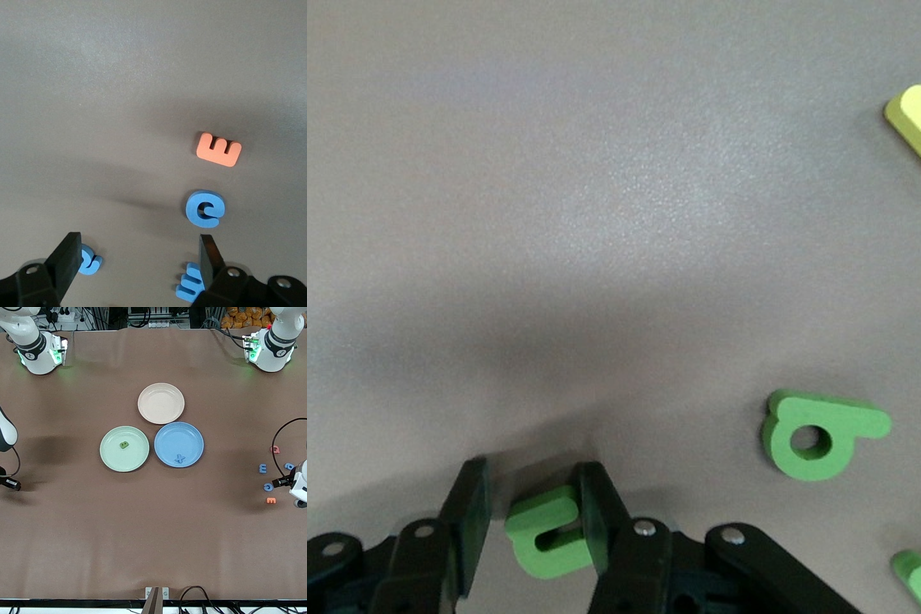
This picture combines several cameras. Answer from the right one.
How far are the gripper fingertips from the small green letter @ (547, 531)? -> Approximately 1.6 cm
